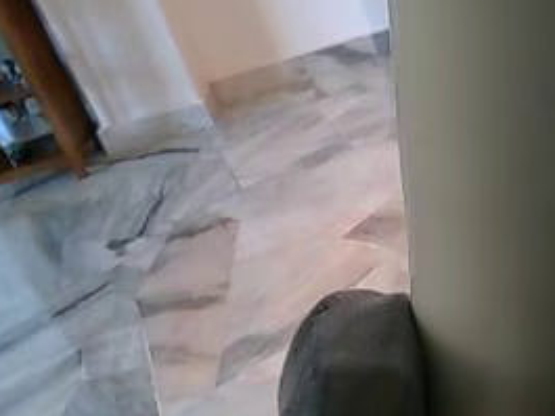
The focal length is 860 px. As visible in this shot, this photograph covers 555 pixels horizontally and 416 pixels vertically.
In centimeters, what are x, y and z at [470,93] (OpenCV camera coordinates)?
(1.6, -1.0, 7.2)

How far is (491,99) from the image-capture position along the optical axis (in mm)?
71

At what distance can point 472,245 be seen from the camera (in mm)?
79

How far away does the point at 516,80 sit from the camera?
0.07 meters

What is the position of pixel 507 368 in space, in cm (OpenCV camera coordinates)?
(2.3, 1.6, 8.3)

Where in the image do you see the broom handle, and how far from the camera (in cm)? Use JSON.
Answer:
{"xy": [507, 141], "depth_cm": 7.3}

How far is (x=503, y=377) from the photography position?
84mm

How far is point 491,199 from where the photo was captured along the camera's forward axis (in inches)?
3.00

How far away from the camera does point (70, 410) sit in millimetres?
1509

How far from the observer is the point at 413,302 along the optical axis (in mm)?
89

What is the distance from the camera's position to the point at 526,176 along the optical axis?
74 mm
